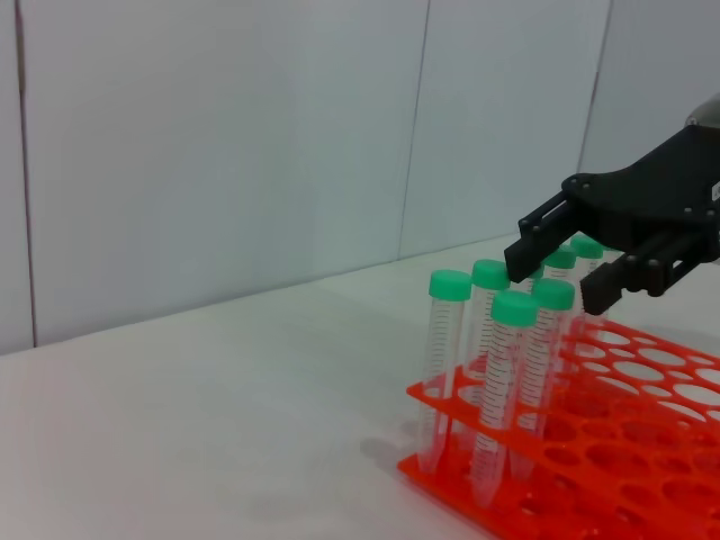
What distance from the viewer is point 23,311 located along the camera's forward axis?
1.598 feet

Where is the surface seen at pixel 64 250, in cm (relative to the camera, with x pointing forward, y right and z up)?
(49.6, -20.6, 1.6)

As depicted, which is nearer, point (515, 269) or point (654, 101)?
point (515, 269)

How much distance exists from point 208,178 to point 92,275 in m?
0.119

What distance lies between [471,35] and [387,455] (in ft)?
1.670

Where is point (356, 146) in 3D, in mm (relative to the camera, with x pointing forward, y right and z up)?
(668, 4, 123)

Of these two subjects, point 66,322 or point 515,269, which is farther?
point 66,322

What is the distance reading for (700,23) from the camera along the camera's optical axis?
0.860m

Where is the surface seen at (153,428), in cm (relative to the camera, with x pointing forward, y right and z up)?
(40.1, -11.6, -9.0)

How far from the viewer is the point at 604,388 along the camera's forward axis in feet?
1.268

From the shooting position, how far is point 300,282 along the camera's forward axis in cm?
66.9

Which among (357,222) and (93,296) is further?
(357,222)

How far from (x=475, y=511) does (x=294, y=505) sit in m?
0.090

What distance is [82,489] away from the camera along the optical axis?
1.130ft

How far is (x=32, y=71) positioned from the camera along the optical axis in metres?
0.444

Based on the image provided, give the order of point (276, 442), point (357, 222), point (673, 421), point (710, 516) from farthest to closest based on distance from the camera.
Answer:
1. point (357, 222)
2. point (276, 442)
3. point (673, 421)
4. point (710, 516)

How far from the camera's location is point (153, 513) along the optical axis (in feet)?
1.088

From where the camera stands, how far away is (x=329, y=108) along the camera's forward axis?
63.0cm

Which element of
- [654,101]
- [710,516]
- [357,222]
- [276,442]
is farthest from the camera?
[654,101]

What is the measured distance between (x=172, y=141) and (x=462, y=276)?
290 millimetres

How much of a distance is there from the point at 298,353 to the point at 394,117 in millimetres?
295

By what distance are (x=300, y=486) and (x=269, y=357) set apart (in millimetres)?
154

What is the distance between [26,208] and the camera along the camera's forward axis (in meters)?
0.468
